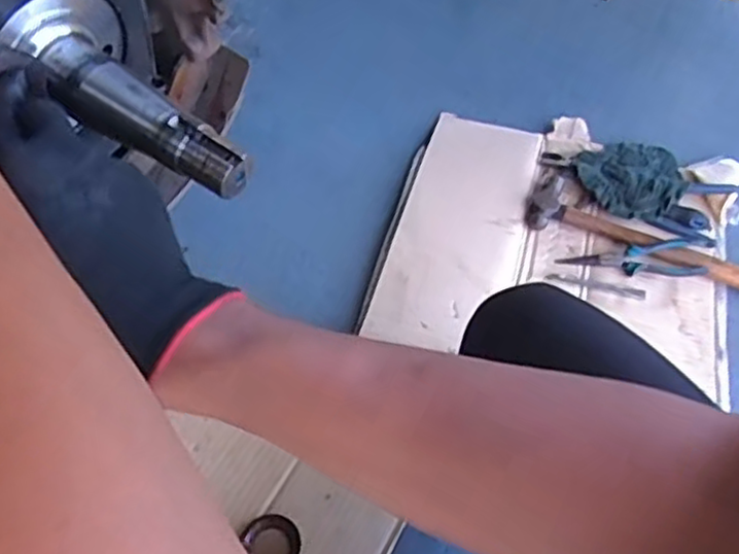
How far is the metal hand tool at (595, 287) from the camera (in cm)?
96.1
